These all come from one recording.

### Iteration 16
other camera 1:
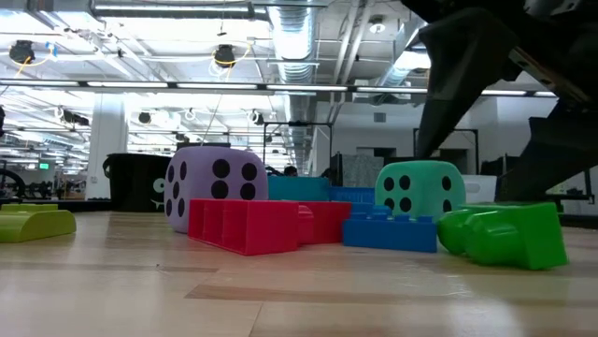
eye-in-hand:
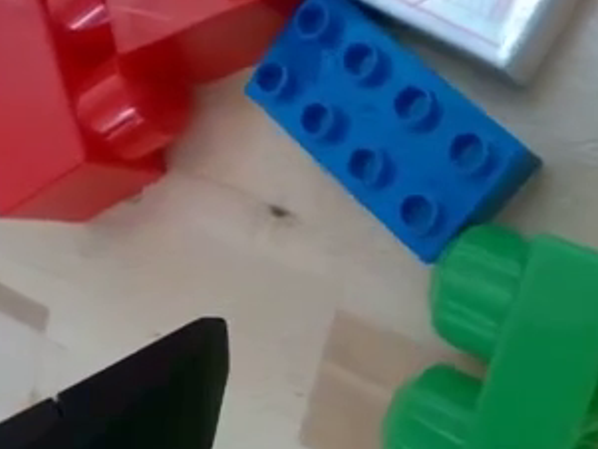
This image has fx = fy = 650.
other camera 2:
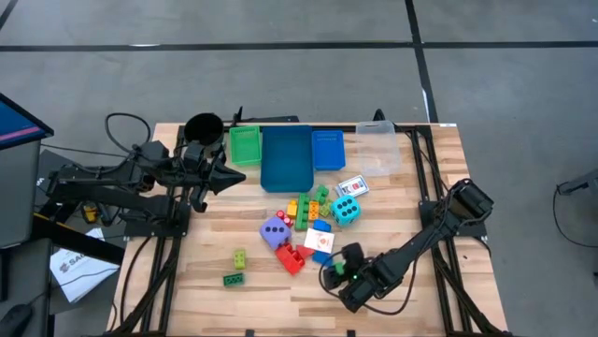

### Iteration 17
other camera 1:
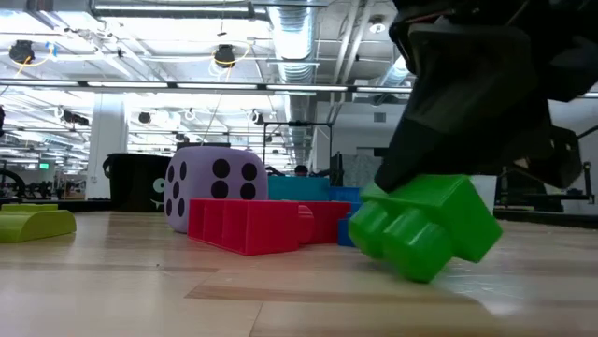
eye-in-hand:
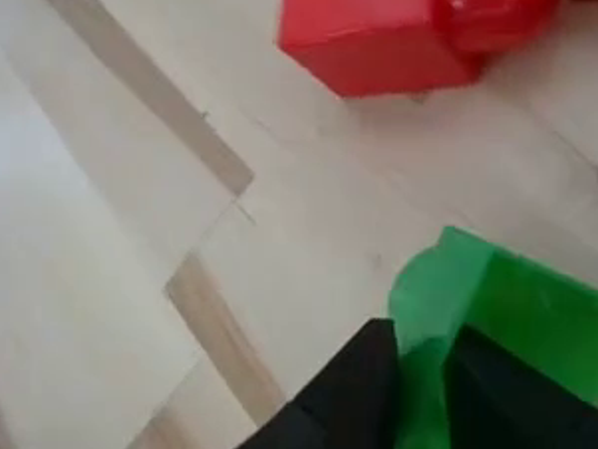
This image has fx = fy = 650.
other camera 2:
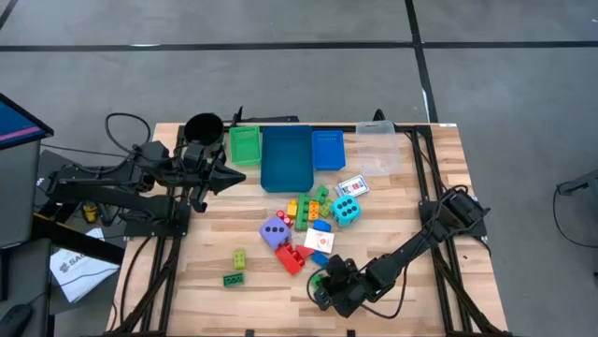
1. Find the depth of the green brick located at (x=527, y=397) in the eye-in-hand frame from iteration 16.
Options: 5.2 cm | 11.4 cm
11.4 cm
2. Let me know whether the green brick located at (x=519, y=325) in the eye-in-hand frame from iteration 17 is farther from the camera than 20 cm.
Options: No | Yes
No
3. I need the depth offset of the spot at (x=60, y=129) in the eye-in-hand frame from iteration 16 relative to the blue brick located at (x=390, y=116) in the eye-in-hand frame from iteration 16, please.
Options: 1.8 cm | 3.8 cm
3.8 cm
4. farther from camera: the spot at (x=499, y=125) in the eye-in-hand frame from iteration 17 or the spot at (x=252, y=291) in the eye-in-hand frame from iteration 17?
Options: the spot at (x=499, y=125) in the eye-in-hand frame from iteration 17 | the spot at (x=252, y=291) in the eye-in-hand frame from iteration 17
the spot at (x=252, y=291) in the eye-in-hand frame from iteration 17
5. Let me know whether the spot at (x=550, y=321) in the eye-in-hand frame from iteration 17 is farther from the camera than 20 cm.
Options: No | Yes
No
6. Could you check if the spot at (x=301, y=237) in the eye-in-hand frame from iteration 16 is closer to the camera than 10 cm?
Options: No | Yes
No
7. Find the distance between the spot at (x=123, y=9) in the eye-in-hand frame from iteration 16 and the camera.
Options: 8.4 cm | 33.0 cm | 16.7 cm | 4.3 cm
16.7 cm
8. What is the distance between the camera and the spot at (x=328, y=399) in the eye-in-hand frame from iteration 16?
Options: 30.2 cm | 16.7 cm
16.7 cm
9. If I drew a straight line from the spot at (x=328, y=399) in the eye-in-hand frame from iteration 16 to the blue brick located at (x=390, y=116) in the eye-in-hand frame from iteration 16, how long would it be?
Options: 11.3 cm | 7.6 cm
7.6 cm
